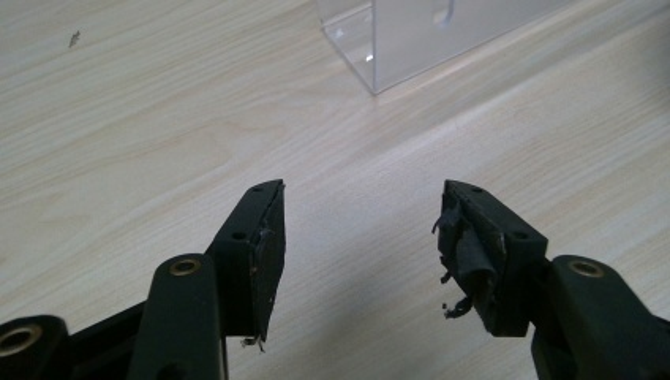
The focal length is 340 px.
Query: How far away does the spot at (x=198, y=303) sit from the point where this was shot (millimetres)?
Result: Around 59 millimetres.
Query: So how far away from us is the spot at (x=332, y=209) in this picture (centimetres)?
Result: Around 15.4 centimetres.
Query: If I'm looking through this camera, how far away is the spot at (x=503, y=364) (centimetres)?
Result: Around 11.9 centimetres.
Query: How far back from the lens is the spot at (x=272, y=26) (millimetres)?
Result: Around 214 millimetres.
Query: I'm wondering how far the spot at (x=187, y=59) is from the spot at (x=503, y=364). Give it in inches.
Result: Around 8.9 inches.
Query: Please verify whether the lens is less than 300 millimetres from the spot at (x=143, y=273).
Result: Yes.
